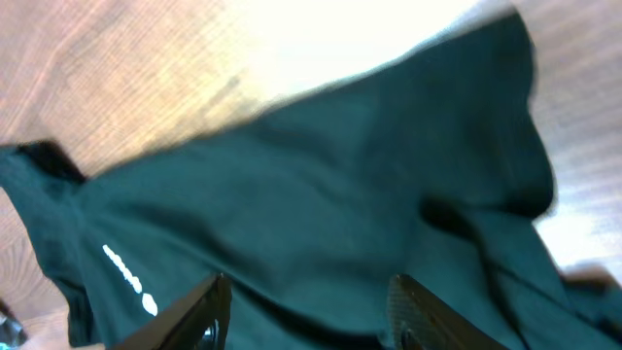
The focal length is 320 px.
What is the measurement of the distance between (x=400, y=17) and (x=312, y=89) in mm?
62

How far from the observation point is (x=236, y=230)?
0.867 ft

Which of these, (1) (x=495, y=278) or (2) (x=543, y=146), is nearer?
(2) (x=543, y=146)

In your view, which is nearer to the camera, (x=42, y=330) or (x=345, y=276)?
(x=345, y=276)

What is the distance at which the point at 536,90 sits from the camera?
0.491 feet

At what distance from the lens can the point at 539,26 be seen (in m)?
0.14

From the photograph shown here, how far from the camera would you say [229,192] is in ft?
0.83

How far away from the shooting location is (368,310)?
0.24 meters

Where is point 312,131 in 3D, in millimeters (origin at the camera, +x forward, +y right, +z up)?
(202, 3, 27)

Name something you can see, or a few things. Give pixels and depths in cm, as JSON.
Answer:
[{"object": "shirt", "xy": [340, 175], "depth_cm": 20.7}]

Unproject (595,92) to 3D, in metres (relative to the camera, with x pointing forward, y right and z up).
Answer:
(0.142, 0.130, 0.037)

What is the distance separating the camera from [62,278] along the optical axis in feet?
1.38

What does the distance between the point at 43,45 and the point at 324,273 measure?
0.994 ft

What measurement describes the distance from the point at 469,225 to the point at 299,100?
0.13 meters

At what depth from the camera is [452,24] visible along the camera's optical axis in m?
0.15

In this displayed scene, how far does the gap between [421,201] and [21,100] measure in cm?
38.2

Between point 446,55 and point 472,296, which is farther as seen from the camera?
point 472,296

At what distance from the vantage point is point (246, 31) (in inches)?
7.60
